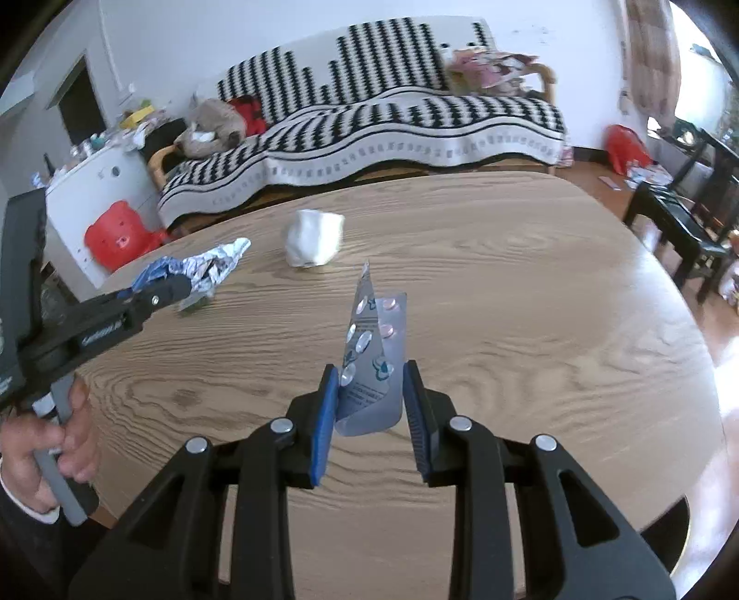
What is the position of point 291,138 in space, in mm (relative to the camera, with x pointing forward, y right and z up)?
(835, -271, 566)

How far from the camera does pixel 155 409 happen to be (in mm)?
236

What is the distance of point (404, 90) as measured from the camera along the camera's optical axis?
1.037 meters

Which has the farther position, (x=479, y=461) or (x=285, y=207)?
(x=285, y=207)

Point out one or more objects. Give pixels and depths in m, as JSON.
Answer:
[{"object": "bent blister pack", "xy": [372, 360], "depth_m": 0.116}]

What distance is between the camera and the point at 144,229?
3.554 ft

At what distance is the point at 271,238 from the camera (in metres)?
0.408

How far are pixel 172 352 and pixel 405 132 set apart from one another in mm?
846

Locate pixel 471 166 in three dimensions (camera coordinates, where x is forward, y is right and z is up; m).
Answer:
(0.816, 0.334, 0.447)

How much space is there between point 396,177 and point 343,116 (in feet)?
0.988

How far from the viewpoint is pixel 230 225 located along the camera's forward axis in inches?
19.10

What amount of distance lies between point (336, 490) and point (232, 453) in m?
0.131

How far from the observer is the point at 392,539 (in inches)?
5.33

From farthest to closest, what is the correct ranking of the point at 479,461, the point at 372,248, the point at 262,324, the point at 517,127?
the point at 517,127 > the point at 372,248 > the point at 262,324 > the point at 479,461

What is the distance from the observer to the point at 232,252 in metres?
0.232

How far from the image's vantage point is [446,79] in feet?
3.239

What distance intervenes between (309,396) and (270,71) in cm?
160.1

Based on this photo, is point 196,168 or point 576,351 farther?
point 196,168
